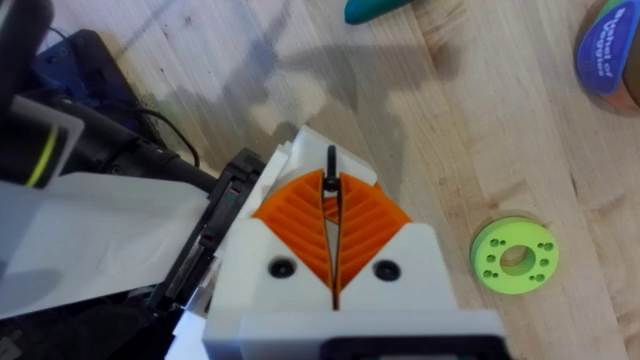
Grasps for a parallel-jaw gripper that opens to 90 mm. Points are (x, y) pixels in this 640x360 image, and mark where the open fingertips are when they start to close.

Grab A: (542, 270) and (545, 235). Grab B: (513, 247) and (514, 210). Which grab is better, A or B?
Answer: B

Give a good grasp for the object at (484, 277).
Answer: [[483, 289], [509, 255]]

